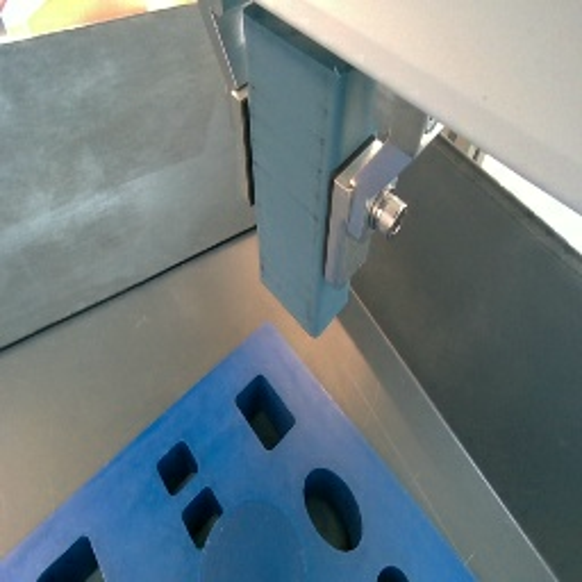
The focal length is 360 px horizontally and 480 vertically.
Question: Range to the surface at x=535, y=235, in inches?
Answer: Looks like 9.8 inches.

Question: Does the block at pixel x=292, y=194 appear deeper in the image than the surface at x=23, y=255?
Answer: No

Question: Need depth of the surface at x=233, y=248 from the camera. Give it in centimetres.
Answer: About 42.1 centimetres.

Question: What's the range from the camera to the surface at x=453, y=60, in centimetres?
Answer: The depth is 6.5 centimetres.

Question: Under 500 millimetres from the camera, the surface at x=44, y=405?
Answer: Yes

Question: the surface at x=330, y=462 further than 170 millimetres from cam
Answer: Yes

